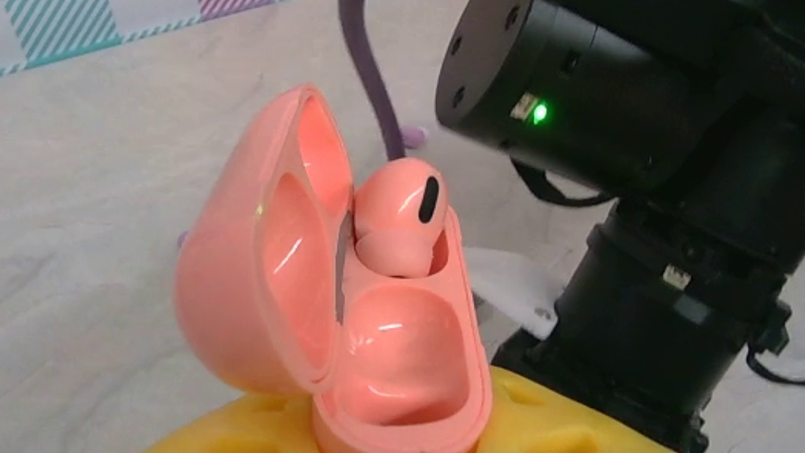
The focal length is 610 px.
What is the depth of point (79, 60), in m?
0.57
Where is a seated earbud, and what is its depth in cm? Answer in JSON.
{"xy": [400, 204], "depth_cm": 9.2}
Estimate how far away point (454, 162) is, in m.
0.48
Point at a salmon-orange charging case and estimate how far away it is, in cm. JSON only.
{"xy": [267, 342], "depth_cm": 5.9}
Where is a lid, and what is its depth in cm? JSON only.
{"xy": [256, 268], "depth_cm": 5.9}
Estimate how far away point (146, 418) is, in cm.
32.5
